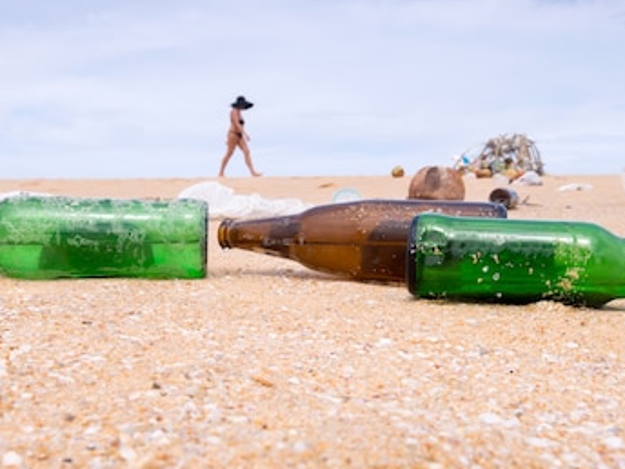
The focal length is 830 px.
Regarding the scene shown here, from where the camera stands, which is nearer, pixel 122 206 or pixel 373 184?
pixel 122 206

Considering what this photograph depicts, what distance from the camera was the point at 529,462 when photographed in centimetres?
116

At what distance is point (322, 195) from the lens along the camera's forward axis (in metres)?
9.18

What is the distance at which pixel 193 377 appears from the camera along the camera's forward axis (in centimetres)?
147

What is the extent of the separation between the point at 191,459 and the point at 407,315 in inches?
43.1

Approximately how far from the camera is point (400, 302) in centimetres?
233

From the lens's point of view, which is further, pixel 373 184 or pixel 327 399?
pixel 373 184

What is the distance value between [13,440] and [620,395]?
102cm

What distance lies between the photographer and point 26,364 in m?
1.57

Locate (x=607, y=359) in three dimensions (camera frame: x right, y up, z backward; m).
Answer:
(0.62, -0.26, -1.73)

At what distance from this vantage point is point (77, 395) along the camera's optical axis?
1386 mm

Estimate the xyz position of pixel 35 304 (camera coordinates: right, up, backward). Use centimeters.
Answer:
(-70, -18, -211)

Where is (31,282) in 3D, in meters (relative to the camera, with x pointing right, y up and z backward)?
(-0.85, -0.14, -2.51)

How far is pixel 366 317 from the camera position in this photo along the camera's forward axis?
2101mm

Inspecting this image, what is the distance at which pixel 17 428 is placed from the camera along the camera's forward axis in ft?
4.09

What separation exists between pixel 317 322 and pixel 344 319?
0.29 feet

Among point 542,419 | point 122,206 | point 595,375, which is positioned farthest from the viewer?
point 122,206

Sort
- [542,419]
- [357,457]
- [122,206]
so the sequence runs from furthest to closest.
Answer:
[122,206] > [542,419] > [357,457]

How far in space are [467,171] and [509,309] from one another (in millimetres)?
11279

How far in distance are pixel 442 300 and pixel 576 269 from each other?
370 millimetres

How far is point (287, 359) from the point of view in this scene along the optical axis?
1645 mm

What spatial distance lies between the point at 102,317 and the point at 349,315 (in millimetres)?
611
